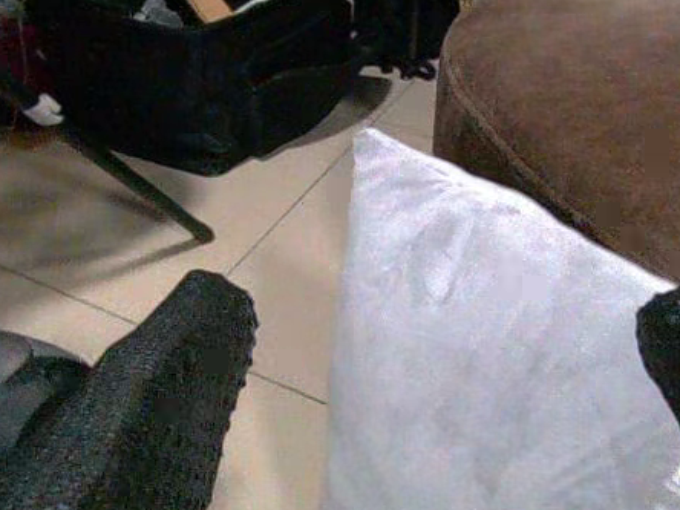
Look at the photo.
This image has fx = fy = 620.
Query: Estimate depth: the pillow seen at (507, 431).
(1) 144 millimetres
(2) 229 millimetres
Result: 2
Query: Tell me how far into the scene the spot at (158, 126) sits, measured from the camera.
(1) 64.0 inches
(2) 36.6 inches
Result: 2
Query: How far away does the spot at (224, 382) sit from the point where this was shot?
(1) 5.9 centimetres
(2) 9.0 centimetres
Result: 2
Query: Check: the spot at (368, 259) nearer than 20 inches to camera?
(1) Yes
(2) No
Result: 1
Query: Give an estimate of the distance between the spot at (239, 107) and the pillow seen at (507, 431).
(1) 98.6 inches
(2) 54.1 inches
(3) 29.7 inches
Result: 3
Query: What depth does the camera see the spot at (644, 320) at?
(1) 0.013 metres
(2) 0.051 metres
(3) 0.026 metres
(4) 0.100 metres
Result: 4
